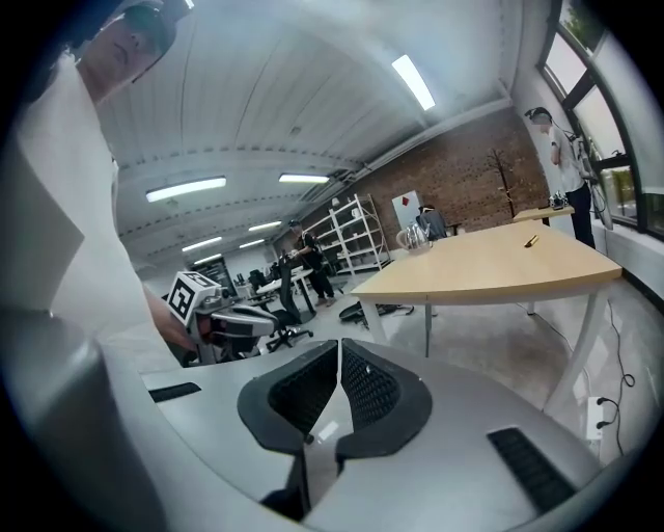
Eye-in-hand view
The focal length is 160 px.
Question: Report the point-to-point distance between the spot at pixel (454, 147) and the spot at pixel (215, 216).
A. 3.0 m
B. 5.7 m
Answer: B

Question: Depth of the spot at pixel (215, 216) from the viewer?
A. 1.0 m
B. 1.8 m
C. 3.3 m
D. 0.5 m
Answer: C

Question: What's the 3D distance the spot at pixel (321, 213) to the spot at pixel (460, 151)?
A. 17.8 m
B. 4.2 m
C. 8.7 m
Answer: B

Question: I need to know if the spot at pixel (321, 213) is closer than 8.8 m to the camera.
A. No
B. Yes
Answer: B

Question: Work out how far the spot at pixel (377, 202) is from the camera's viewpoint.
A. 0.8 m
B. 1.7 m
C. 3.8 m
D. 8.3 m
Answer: C

